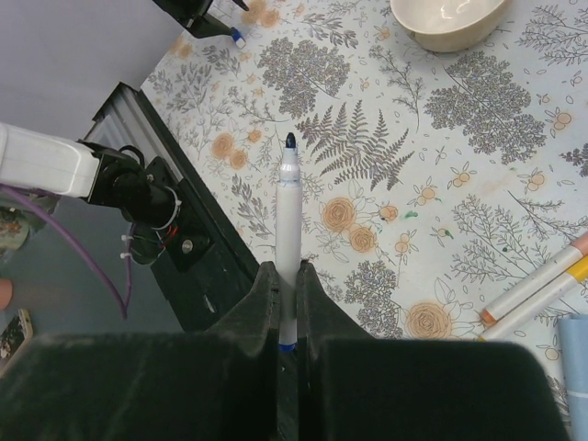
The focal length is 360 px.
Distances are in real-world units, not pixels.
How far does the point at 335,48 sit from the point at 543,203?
0.303 meters

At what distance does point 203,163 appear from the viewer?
1.746ft

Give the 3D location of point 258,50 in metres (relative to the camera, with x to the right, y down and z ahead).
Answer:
(-0.052, -0.256, 0.527)

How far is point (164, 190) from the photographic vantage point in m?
0.509

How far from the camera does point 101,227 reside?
2.046ft

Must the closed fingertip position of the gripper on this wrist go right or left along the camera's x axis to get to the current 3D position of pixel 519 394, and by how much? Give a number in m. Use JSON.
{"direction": "right", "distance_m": 0.021}

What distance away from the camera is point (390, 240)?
37.5 cm

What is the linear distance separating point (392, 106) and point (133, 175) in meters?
0.321

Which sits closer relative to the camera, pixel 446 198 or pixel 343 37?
pixel 446 198

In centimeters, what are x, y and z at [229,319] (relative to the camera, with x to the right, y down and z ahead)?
(-1.6, 2.3, 8.8)

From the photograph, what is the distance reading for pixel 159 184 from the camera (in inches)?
22.21

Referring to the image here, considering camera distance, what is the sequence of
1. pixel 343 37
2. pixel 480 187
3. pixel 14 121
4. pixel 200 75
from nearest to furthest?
pixel 480 187 < pixel 343 37 < pixel 200 75 < pixel 14 121

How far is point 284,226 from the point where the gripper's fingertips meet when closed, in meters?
0.032

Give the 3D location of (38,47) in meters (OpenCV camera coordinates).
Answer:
(-0.406, -0.281, 0.566)

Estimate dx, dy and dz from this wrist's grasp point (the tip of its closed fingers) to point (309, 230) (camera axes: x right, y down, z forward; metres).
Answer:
(0.019, -0.013, 0.274)

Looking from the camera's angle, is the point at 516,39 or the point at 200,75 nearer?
the point at 516,39

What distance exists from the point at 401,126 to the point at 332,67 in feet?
0.428

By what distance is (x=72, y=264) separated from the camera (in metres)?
0.646

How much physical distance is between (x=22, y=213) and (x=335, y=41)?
2.249 feet

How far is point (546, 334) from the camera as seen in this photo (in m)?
0.295

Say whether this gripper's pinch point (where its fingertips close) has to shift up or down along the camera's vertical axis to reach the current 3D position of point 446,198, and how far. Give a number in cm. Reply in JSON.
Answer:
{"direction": "up", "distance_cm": 4.4}

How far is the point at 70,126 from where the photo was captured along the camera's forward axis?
0.683 m

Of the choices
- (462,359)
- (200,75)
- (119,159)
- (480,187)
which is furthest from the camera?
(200,75)

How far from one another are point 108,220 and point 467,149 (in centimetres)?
56.0

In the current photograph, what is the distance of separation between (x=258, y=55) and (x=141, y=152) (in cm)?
25.9

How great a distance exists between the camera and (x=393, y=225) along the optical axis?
14.81 inches

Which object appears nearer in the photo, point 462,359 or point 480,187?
point 462,359
